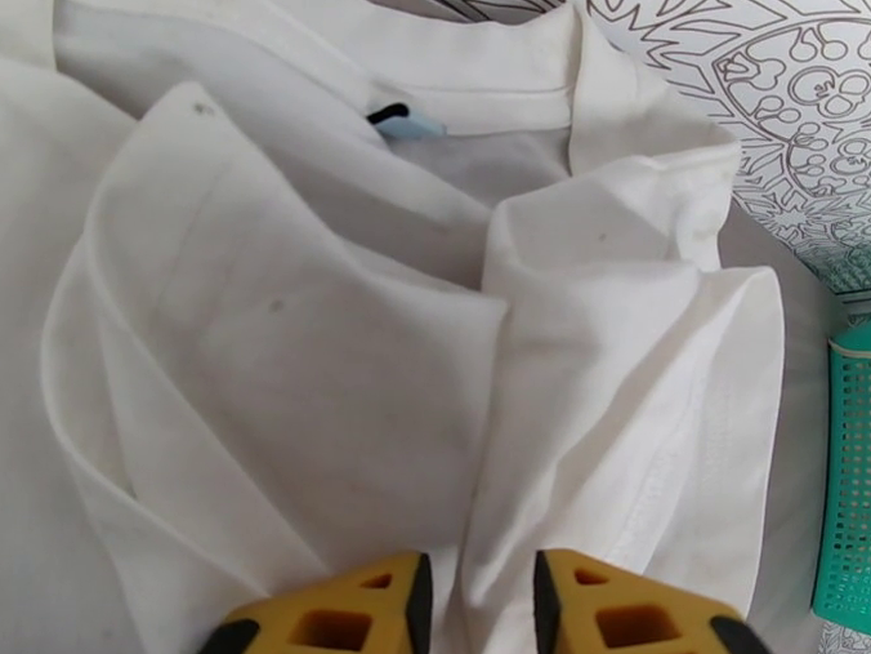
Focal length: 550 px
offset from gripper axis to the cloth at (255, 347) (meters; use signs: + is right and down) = (-0.04, -0.04)
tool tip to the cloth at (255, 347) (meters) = 0.06
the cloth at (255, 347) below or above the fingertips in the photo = above
